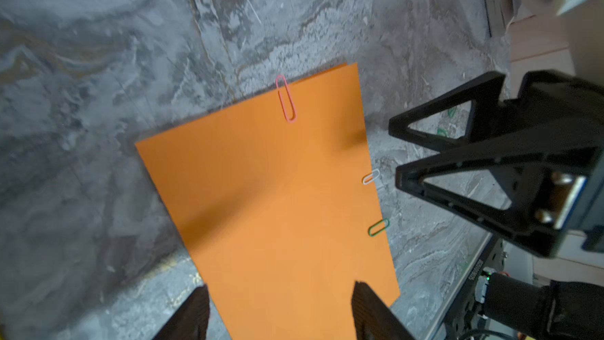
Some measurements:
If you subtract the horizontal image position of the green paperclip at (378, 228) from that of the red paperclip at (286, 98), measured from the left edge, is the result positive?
No

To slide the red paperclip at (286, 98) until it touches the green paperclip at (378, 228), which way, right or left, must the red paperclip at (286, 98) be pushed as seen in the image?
Right

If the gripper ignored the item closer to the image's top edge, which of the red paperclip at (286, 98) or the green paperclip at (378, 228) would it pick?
The green paperclip

